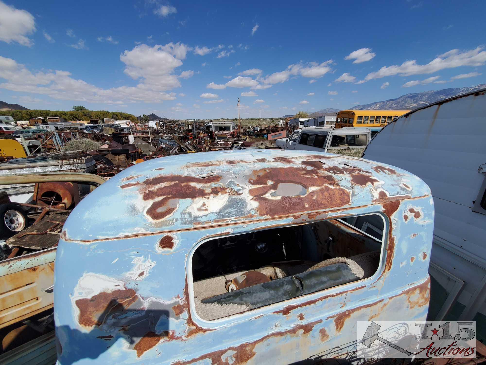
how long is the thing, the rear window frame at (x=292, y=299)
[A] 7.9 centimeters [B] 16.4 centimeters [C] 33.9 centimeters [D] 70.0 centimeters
D
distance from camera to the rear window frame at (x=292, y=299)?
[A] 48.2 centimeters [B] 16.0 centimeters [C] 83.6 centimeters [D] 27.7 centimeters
C
